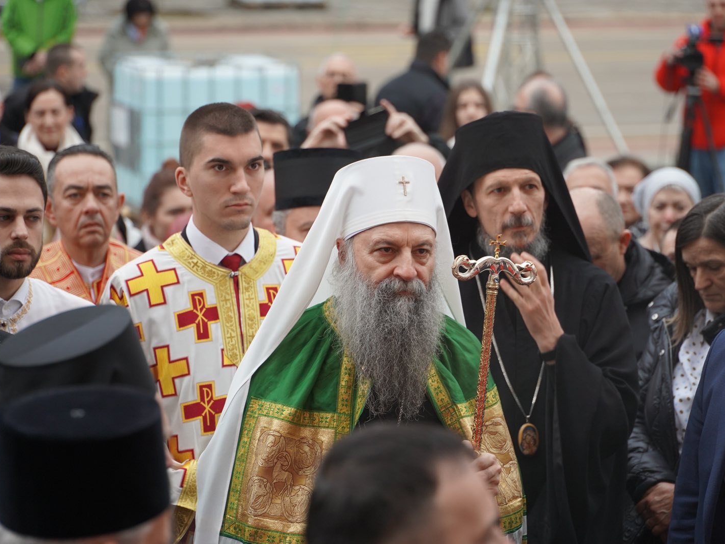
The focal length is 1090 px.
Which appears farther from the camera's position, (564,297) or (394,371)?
(564,297)

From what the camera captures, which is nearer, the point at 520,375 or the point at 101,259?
the point at 520,375

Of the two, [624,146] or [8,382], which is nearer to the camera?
[8,382]

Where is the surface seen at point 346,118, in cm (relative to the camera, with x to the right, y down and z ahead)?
(-9, -90, 638)

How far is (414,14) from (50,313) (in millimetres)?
9445

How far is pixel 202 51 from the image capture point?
730 inches

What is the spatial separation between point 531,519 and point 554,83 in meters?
4.67

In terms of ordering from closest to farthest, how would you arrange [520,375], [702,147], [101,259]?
[520,375] → [101,259] → [702,147]

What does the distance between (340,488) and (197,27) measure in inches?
786

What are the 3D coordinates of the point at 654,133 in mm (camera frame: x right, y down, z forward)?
(4013, -1898, 15053)

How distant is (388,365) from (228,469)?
630 mm

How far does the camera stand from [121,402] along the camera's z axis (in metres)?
2.20

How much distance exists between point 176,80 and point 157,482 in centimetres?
870

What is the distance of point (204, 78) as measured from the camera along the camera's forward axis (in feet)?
34.9

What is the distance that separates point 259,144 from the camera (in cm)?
452

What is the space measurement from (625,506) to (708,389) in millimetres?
1019

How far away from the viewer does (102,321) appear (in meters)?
2.73

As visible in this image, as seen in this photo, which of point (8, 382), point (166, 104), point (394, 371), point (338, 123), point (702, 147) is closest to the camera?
point (8, 382)

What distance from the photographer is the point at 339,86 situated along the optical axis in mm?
7894

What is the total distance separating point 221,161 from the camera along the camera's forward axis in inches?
172

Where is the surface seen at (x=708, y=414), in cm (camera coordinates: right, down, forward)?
(115, 47, 364)

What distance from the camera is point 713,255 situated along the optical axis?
4411mm

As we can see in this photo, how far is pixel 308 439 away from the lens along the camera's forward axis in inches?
140
